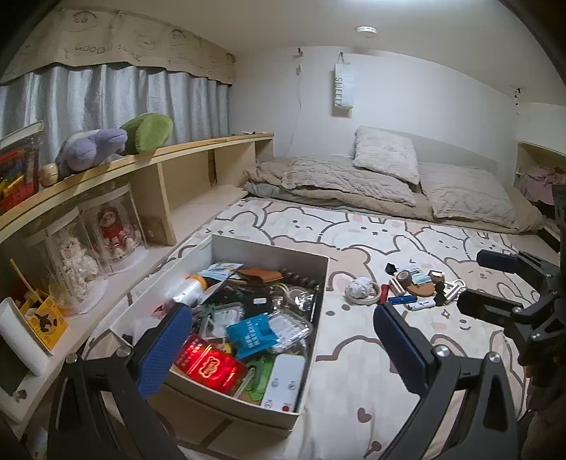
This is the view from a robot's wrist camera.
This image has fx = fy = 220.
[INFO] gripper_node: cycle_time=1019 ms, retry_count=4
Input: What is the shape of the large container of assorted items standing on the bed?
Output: Rectangular
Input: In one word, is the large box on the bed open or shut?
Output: Open
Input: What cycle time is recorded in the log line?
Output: 1019 ms
Input: Given the wooden shelf located at <177, 152> and the spot at <340, 75>, return the one farther from the camera.
Output: spot at <340, 75>
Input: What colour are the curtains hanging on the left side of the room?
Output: Greyish blue
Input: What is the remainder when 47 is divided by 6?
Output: The remainder when 47 is divided by 6 is 5.
